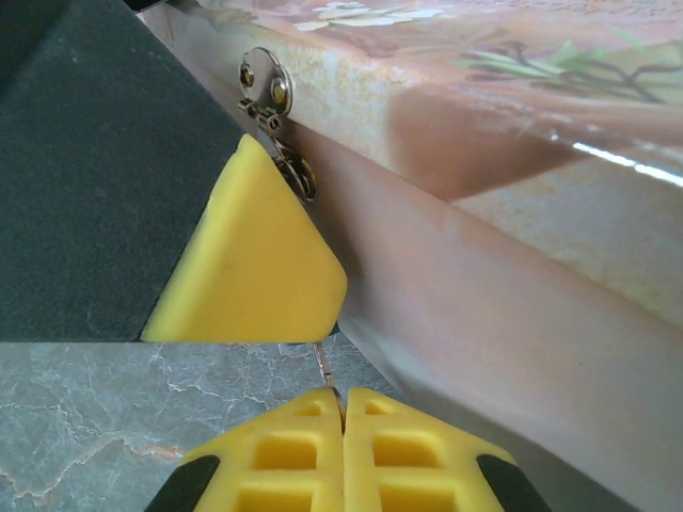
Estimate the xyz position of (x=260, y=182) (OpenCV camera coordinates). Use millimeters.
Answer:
(-14, -11, 69)

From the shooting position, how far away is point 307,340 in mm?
86

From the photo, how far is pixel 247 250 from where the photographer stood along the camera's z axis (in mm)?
69

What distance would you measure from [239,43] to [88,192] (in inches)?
1.98

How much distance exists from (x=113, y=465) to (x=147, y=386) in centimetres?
3.8

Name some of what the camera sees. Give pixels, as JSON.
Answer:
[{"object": "thin metal key", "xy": [321, 355]}, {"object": "pink tin", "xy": [512, 268]}]

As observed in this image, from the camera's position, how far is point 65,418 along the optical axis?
0.222 m

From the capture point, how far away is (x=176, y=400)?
8.06 inches

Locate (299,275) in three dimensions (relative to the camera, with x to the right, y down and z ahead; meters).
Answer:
(-0.009, 0.004, 0.079)

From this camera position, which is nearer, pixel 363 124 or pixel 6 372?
pixel 363 124

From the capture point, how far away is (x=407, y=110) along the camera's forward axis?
0.198 ft

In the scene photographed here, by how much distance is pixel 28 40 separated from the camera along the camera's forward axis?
0.054 m

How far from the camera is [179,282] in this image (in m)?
0.063

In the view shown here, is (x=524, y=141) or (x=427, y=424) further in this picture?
(x=427, y=424)

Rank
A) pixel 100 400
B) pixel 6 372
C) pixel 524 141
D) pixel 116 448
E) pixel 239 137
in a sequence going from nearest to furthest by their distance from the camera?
pixel 524 141 < pixel 239 137 < pixel 116 448 < pixel 100 400 < pixel 6 372

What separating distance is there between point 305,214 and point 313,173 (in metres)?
0.020

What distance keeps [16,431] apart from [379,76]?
0.280 metres

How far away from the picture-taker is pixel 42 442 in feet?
0.716
